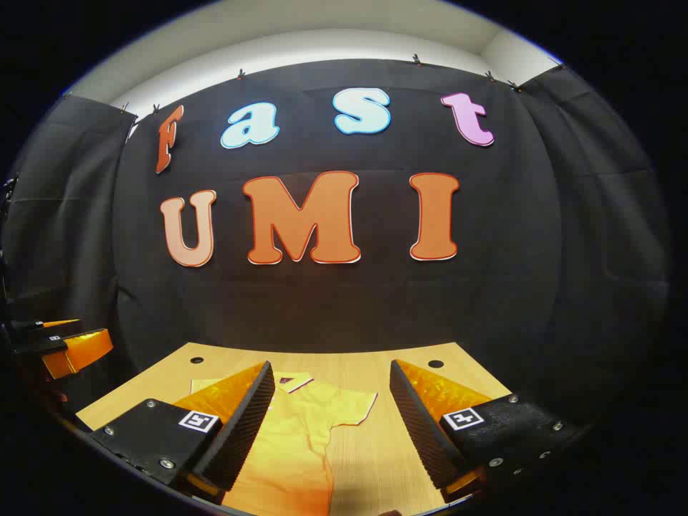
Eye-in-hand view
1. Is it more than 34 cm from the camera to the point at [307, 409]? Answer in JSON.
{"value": true}
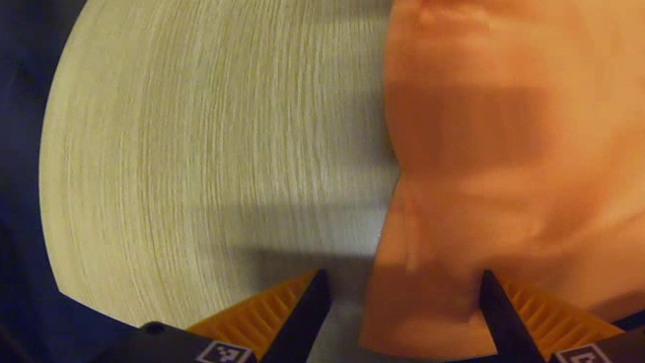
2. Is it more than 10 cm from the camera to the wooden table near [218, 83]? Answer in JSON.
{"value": true}
